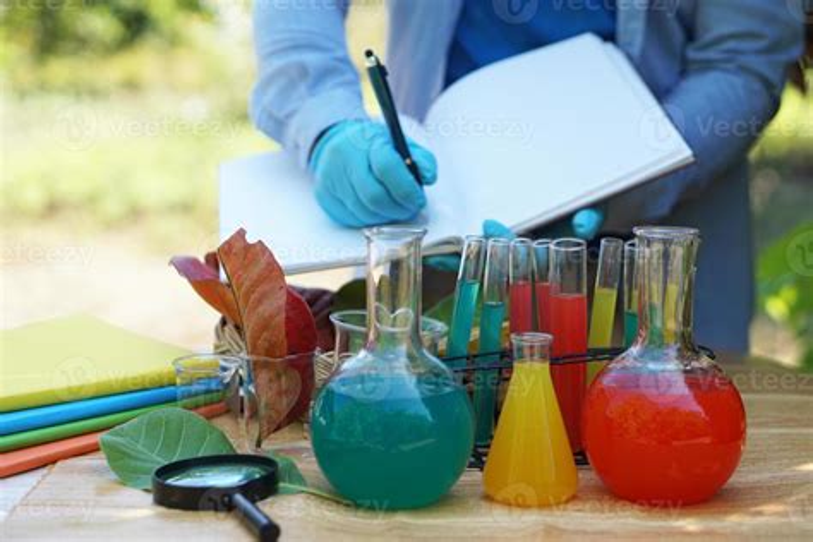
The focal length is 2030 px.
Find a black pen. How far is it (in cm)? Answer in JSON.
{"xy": [390, 112], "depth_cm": 159.2}
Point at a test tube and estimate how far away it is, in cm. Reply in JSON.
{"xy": [568, 330], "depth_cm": 136.7}
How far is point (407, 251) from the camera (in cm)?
125.5
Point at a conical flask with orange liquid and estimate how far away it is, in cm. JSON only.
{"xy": [530, 434], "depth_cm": 127.6}
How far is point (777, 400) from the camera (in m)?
1.574
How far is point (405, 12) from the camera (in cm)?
188.0
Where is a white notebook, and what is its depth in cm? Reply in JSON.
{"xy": [484, 155], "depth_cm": 168.7}
